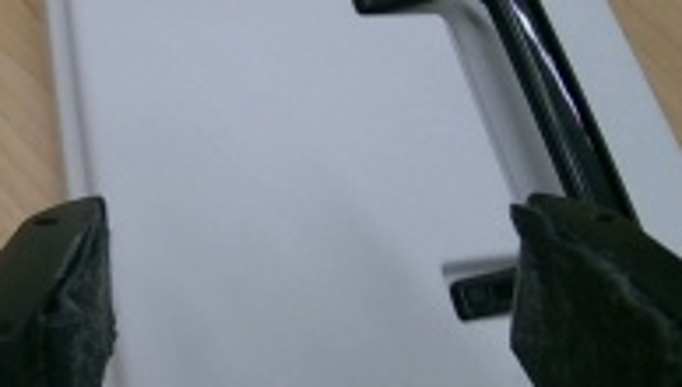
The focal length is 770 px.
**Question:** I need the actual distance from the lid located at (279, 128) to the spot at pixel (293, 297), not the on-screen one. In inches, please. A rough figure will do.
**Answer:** approximately 2in

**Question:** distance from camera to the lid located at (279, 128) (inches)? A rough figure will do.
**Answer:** approximately 8in

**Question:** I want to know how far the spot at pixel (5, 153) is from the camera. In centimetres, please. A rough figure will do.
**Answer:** approximately 20cm

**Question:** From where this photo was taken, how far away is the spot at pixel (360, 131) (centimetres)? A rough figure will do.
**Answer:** approximately 21cm

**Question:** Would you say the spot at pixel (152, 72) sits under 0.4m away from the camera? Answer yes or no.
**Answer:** yes

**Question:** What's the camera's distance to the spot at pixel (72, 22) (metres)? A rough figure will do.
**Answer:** approximately 0.20m

